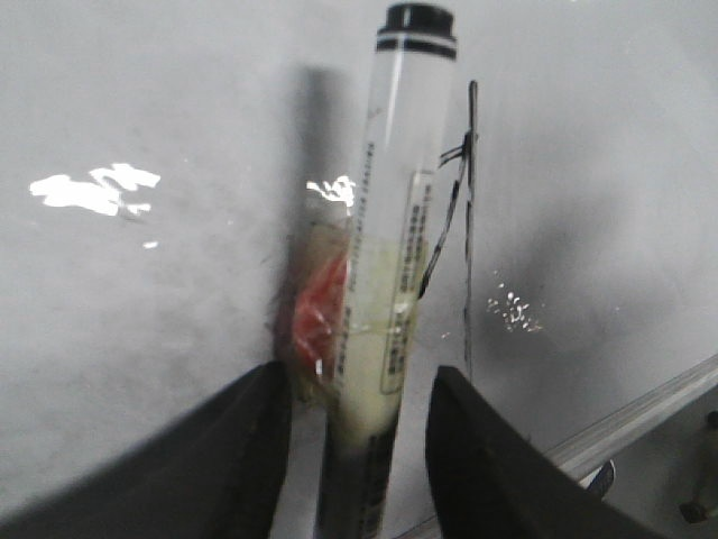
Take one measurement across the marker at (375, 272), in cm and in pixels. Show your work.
Real size ≈ 1.5 cm
Opposite edges: (348, 268), (421, 279)
Apparent size = √((421 − 348)² + (279 − 268)²) = 74 px
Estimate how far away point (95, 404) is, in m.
0.10
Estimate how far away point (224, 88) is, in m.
0.11
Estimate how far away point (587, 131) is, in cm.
19.7
